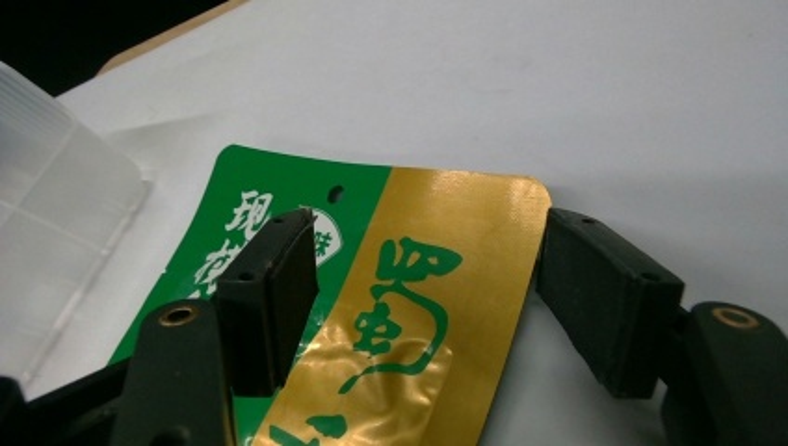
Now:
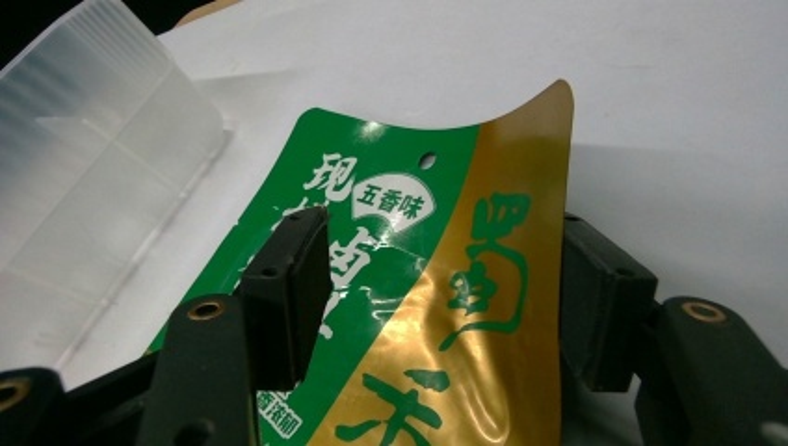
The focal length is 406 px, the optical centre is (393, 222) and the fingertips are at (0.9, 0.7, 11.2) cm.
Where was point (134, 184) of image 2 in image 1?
[47, 249]
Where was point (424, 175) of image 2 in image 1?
[332, 210]
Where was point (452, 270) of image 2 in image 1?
[357, 310]
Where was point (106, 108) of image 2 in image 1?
[16, 170]
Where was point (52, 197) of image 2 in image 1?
out of view
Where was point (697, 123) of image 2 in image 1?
[547, 139]
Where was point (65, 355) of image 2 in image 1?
out of view
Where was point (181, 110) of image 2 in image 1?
[92, 167]
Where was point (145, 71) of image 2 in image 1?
[51, 130]
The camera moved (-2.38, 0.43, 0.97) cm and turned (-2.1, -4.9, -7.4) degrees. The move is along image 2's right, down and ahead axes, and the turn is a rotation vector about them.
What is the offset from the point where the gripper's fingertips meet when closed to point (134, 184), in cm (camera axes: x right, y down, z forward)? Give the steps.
In image 1: (47, 249)
Lens distortion: small
With the camera's turn undone = (47, 249) rotated by (2.1, 4.9, 7.4) degrees = (103, 193)
Disparity in x = 103 - 134 = -31 px
Pixels from centre = 103 - 393 = -290 px
Depth = (focal length * move right - pixels from centre * move ahead) / disparity = (406 * (-2.38) - (-290) * 0.97) / (-31) = (-966.28 - (-281.3)) / (-31) = -684.98 / (-31) = 22.1 cm
Right of the camera = (x - centre x) * depth / focal length = (134 - 393) * 22.1 / 406 = -14.1 cm
Down from the camera = (y - centre y) * depth / focal length = (184 - 222) * 22.1 / 406 = -2.1 cm
Offset = (right, down, depth) - fingertips = (-14.1, -2.1, 22.1) - (0.9, 0.7, 11.2) = (-15.0, -2.8, 10.9) cm
Between the fingers? no
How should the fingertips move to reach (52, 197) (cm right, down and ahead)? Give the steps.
In image 1: out of view, so can't triangulate
Depth ~ 19.1 cm
Right of the camera ~ -16.2 cm
Down from the camera ~ -1.2 cm
Offset = (right, down, depth) - fingertips = (-16.2, -1.2, 19.1) - (0.9, 0.7, 11.2) = (-17.1, -1.9, 7.9) cm
Between the fingers? no
